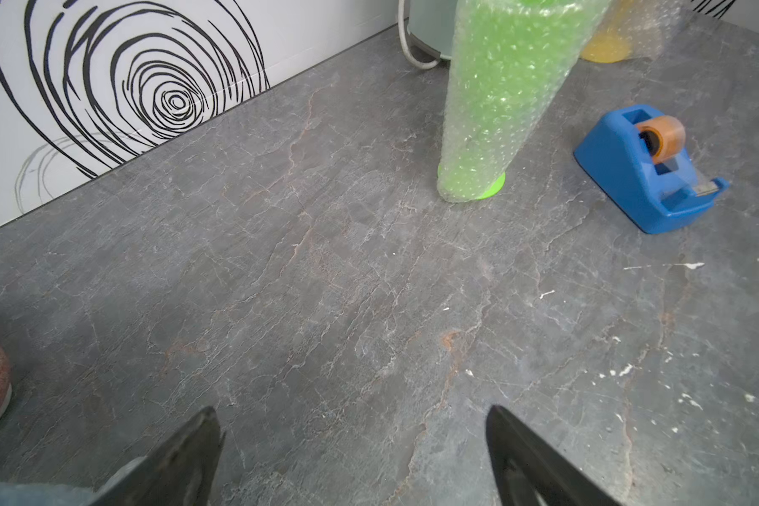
(1) For the fingers to point straight at the bubble wrap at (518, 41), how much horizontal and vertical travel is needed in mm? Leave out the unit. Positive means left and up.
Solution: (-99, +119)
(2) How far apart are the fingertips and the orange tape roll in mm? Leave out the unit.
Solution: 369
(3) What's the remaining forward stroke to the bubble wrap at (518, 41) in mm? Leave out the unit.
Solution: 141
